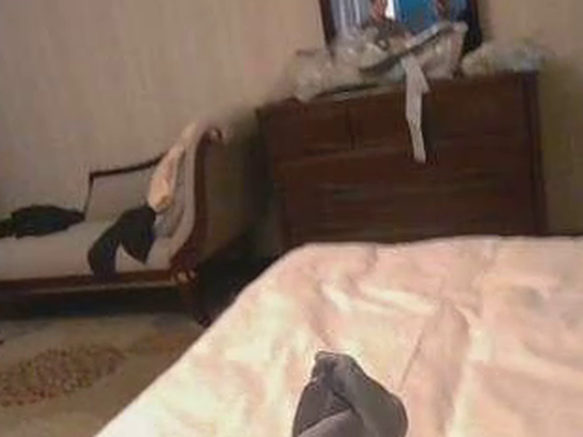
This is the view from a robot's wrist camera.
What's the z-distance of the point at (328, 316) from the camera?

Relative to the camera, the point at (328, 316) sits at a depth of 1.33 meters.

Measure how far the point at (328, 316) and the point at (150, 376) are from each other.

The 3D distance between the point at (328, 316) and the point at (150, 376) comes to 1.69 meters.

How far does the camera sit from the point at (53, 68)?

The camera's distance to the point at (53, 68) comes out to 4.14 meters.

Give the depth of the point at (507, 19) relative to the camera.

The point at (507, 19) sits 3.34 meters from the camera.

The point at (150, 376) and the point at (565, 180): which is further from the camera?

Of the pair the point at (150, 376) and the point at (565, 180), the one farther out is the point at (565, 180).

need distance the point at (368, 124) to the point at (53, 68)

Between the point at (368, 124) and the point at (53, 68), the distance is 1.92 meters.

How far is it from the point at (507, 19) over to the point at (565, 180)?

Measured point to point, the point at (507, 19) and the point at (565, 180) are 0.78 meters apart.

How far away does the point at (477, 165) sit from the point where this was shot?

In this image, the depth of the point at (477, 165) is roughly 3.01 meters.

